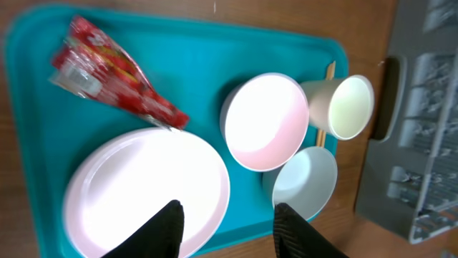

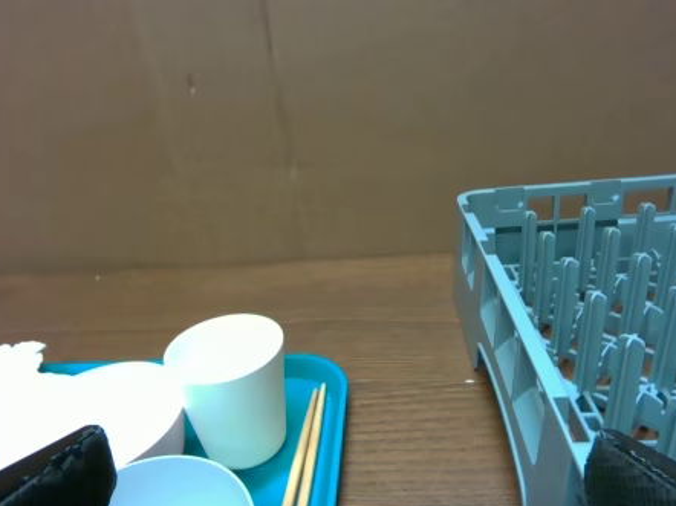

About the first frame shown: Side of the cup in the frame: right.
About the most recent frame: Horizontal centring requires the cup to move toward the right.
